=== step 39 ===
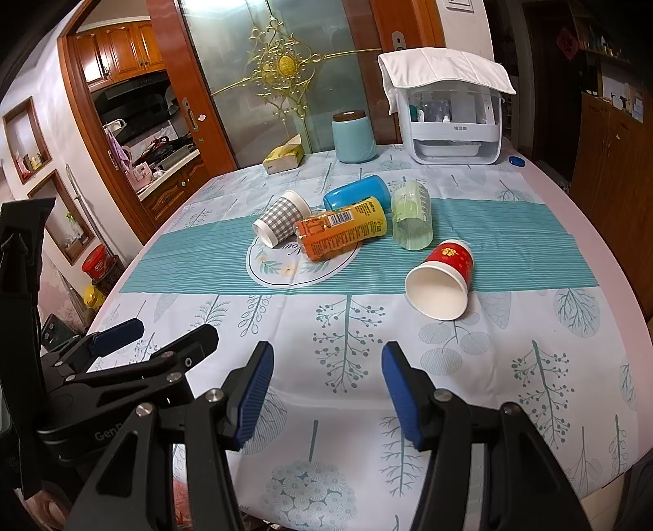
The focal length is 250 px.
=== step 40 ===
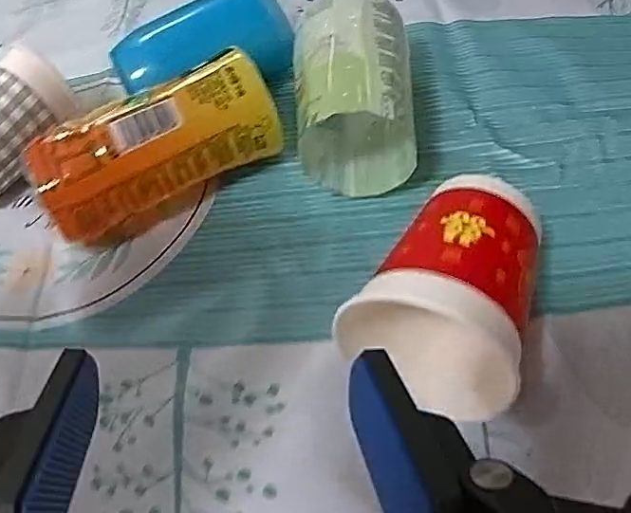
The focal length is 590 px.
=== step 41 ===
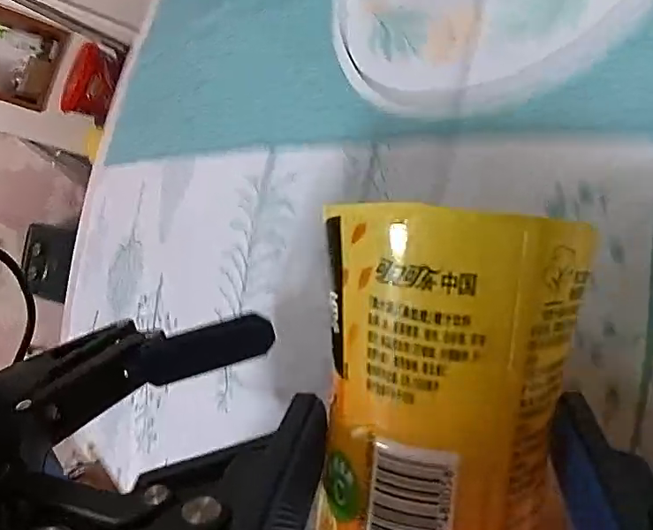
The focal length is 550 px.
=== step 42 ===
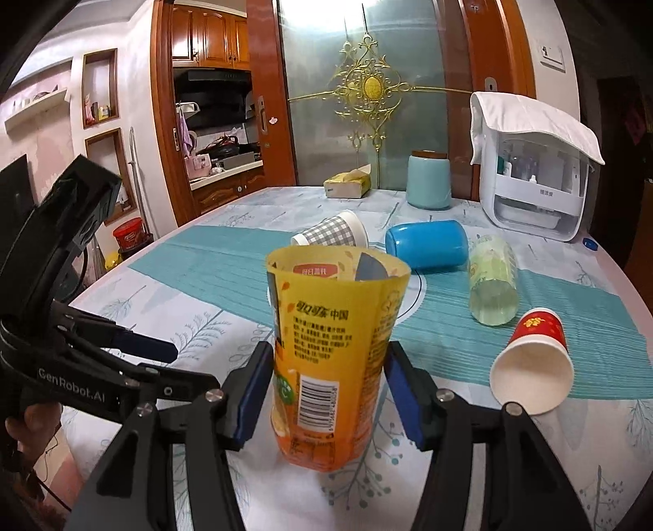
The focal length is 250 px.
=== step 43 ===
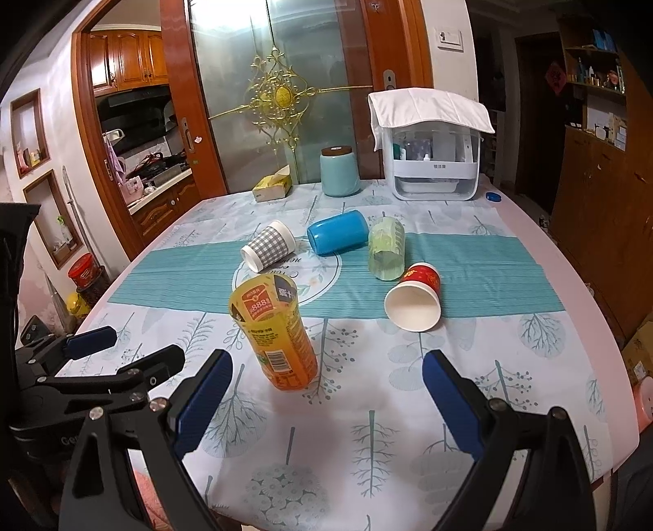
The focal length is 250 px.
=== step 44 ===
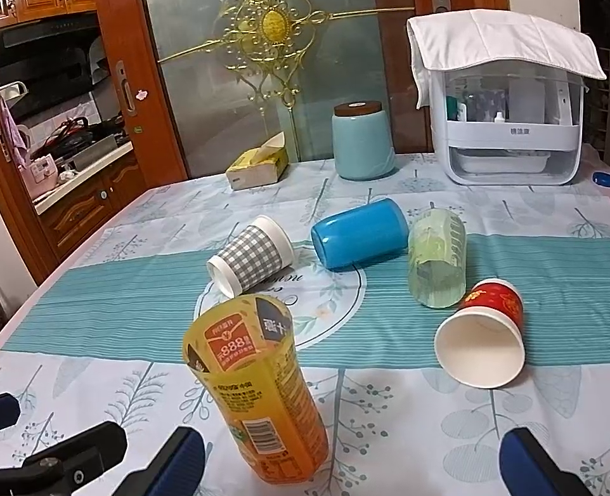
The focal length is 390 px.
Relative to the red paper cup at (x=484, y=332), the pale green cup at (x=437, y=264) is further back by 75mm.
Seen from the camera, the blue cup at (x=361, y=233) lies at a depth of 439mm.
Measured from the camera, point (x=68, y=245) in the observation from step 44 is 1471mm away.
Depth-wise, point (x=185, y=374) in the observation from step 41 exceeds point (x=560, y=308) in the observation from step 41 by 117mm.
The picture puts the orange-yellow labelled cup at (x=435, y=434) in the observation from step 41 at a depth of 92mm.
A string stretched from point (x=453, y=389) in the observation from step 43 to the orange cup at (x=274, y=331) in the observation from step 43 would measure 152mm.
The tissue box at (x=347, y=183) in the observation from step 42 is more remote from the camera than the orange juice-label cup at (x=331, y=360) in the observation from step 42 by 530mm.
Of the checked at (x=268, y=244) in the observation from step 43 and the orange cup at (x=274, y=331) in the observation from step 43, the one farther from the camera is the checked.
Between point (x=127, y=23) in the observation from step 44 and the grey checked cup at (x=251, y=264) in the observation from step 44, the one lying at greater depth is point (x=127, y=23) in the observation from step 44.
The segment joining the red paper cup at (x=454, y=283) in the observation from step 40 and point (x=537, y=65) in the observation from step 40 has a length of 224mm.
